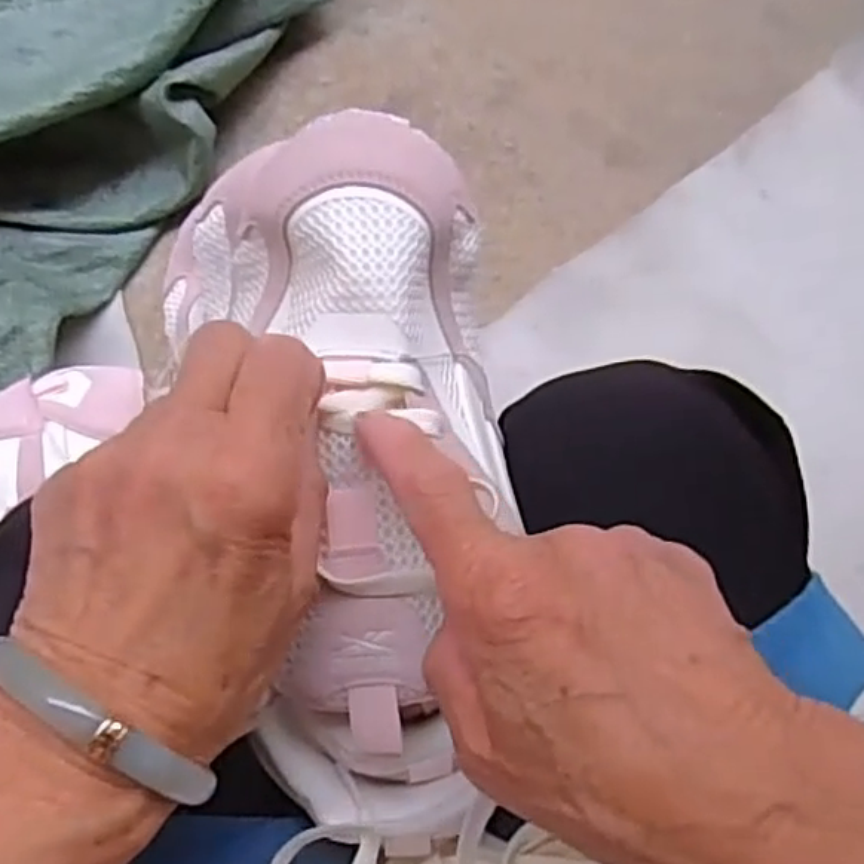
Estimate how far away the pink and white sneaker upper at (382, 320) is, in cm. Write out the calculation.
Edge pixels: (327, 113), (437, 840)
Real size ≈ 25.5 cm
Apparent size = sqrt((437 - 327)^2 + (840 - 113)^2) = 735 px
Focal length ≈ 910 px
Distance = focal length * real size / apparent size = 910 * 25.5 / 735 = 31.6 cm
